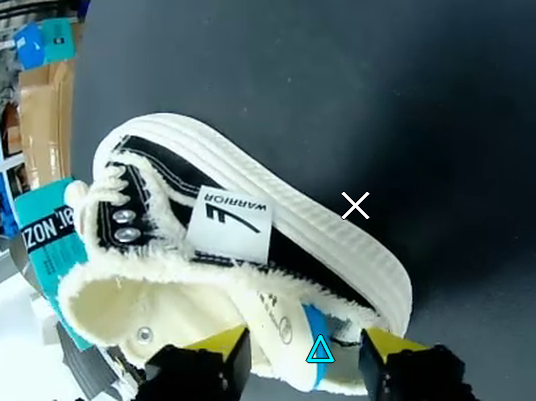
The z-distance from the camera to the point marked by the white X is 132 mm.
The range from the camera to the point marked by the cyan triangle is 97 mm.
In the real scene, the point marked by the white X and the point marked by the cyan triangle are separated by 70 mm, point to point.
